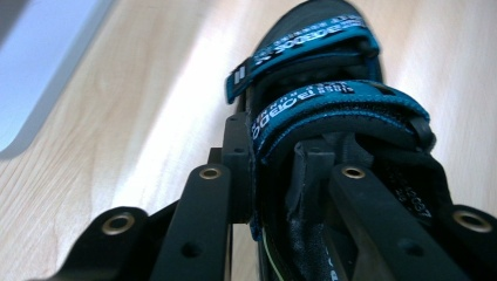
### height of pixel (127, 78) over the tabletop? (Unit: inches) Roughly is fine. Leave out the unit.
0

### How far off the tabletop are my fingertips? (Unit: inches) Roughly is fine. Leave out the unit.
2

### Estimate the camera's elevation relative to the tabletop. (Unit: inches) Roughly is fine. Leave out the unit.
6

